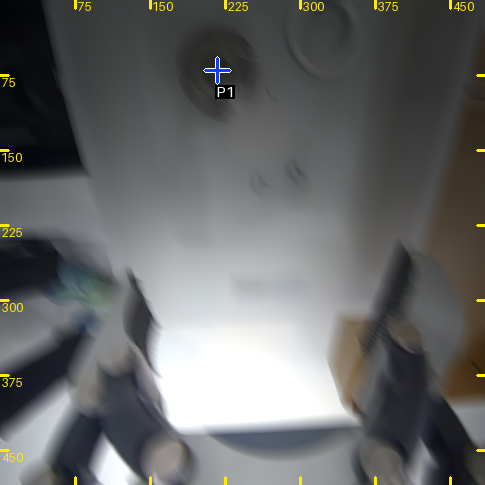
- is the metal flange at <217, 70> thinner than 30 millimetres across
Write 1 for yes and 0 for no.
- 0
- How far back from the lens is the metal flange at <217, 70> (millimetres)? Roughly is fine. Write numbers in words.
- one hundred ninety millimetres
